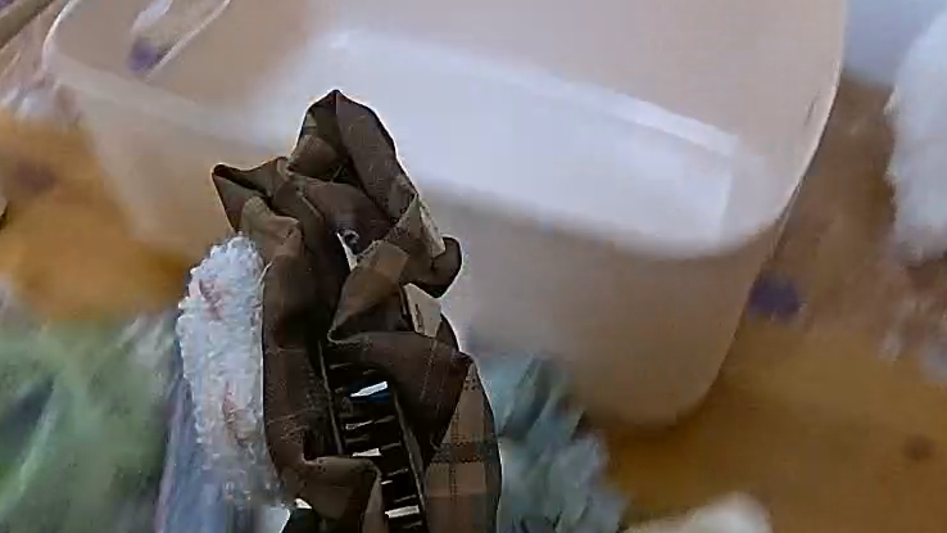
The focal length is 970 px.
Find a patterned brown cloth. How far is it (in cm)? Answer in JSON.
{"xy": [334, 200], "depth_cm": 13.2}
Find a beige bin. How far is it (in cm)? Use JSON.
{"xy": [605, 85], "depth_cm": 46.4}
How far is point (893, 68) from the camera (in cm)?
47.5
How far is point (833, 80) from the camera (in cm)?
30.8
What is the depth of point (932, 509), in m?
0.34
